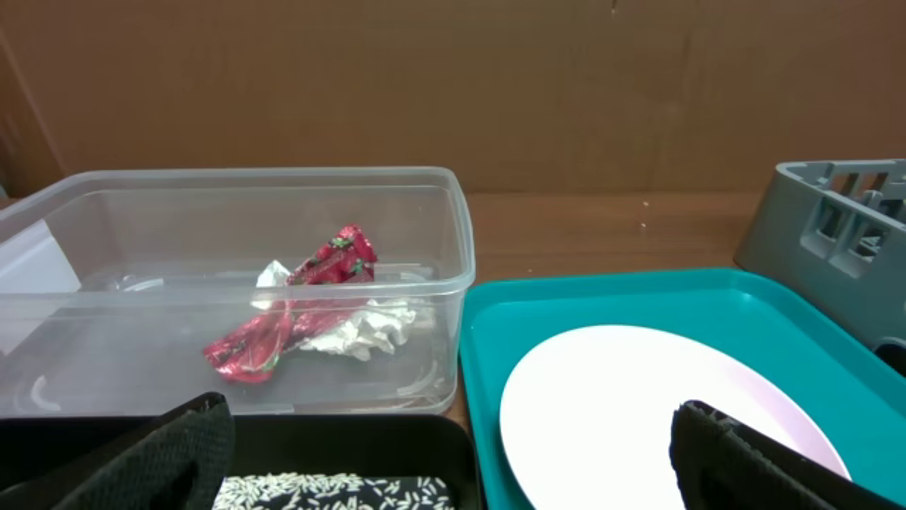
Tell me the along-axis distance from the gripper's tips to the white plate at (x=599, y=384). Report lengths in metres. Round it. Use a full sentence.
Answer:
The gripper's remaining advance to be level with the white plate at (x=599, y=384) is 0.17 metres.
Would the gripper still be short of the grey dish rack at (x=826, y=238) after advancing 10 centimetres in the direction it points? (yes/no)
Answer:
yes
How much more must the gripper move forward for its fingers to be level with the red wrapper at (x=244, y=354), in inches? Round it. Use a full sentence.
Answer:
The remaining forward travel before the fingers are even with the red wrapper at (x=244, y=354) is 6 inches.
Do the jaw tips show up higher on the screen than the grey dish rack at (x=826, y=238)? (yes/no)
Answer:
No.
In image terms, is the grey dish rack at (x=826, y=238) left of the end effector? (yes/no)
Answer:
no
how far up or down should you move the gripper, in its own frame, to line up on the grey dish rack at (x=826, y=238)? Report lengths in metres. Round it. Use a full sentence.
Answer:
The up/down move of the end effector in its own frame that lines it up with the grey dish rack at (x=826, y=238) is 0.08 metres down.
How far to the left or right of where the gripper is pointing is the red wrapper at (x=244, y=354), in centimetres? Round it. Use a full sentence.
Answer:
The lateral move that lines the hand up with the red wrapper at (x=244, y=354) is 12 centimetres left.
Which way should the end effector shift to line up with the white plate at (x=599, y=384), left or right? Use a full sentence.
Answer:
The white plate at (x=599, y=384) is positioned to the gripper's right.
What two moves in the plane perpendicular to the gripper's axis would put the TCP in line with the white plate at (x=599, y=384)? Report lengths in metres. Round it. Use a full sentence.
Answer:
Aligning the claw with the white plate at (x=599, y=384) in the tool frame takes 0.10 metres right and 0.14 metres down.
